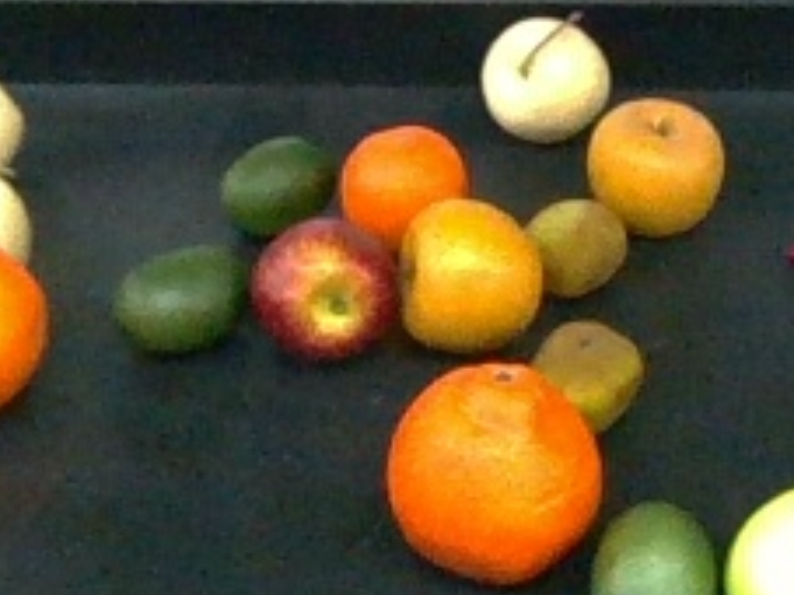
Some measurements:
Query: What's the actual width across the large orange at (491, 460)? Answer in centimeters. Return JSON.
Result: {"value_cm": 9.7}
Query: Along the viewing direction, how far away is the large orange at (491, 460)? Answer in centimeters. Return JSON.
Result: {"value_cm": 61.4}
